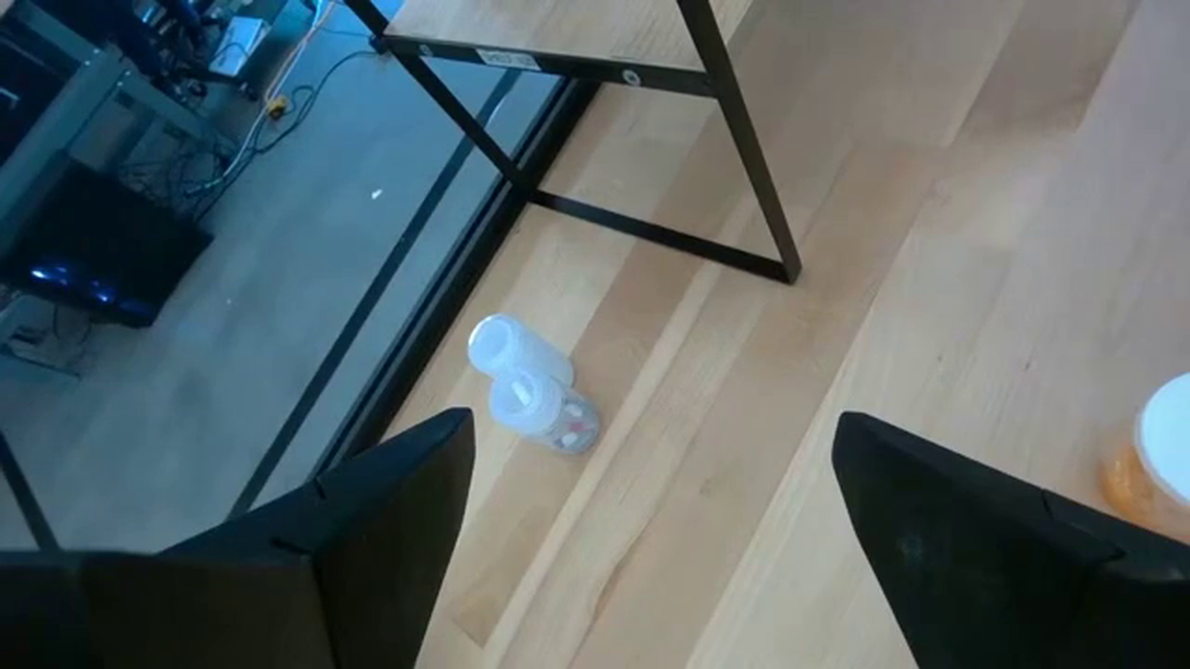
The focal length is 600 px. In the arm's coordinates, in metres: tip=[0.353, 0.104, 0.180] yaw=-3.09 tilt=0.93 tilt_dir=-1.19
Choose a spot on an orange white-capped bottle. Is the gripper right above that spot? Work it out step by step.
Orange white-capped bottle: pixel (1146, 465)
Going straight down, the gripper lands at: (801, 579)
Offset right in the image ~ 0.111 m
Offset up in the image ~ 0.016 m
Image right, in the arm's axes = (cos(yaw), sin(yaw)) = (cos(-3.09), sin(-3.09)) = (-0.999, -0.052)
Image up, in the arm's axes = (-sin(yaw), cos(yaw)) = (0.052, -0.999)
Move = offset right * image right + offset up * image up = 0.111 * (-0.999, -0.052) + 0.016 * (0.052, -0.999) = (-0.110, -0.022) m
Goal = tip + move = (0.353, 0.104) + (-0.110, -0.022) = (0.243, 0.082) m
Length of the move = sqrt((-0.110)**2 + (-0.022)**2) = 0.112 m
Lined up (within 0.02 m)? 0.112 >= 0.02, so no
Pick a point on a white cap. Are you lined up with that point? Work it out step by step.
White cap: pixel (527, 391)
Going straight down, the gripper lands at: (801, 579)
Offset right in the image ~ -0.108 m
Offset up in the image ~ 0.086 m
Image right, in the arm's axes = (cos(yaw), sin(yaw)) = (cos(-3.09), sin(-3.09)) = (-0.999, -0.052)
Image up, in the arm's axes = (-sin(yaw), cos(yaw)) = (0.052, -0.999)
Move = offset right * image right + offset up * image up = -0.108 * (-0.999, -0.052) + 0.086 * (0.052, -0.999) = (0.112, -0.080) m
Goal = tip + move = (0.353, 0.104) + (0.112, -0.080) = (0.465, 0.024) m
Length of the move = sqrt(0.112**2 + (-0.080)**2) = 0.138 m
Lined up (within 0.02 m)? 0.138 >= 0.02, so no
